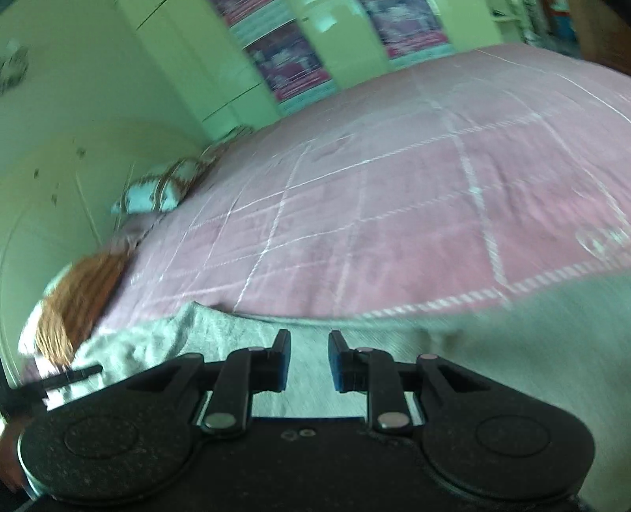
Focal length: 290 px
Q: How far does the bed cover near [394, 196] sit from the spot at pixel [101, 208]? I need it in centimeters. Round it. Answer in JSON.
A: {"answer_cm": 137}
Q: How far away does the bed cover near [394, 196] sit from the point where this was shot? I need it in centimeters. Round it. Answer in JSON.
A: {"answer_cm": 34}
Q: What distance is there between the spot at pixel [440, 137] and the spot at pixel [298, 295]? I need it in centimeters. Round it. Answer in JSON.
A: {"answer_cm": 32}
Q: how far is it the spot at pixel [542, 247] to the spot at pixel [394, 81]
I need it in centimeters. Round it. Answer in JSON.
A: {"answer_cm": 89}
Q: depth from camera for the spot at pixel [542, 247]
I need it in centimeters. Round it. Answer in JSON.
A: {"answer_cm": 18}
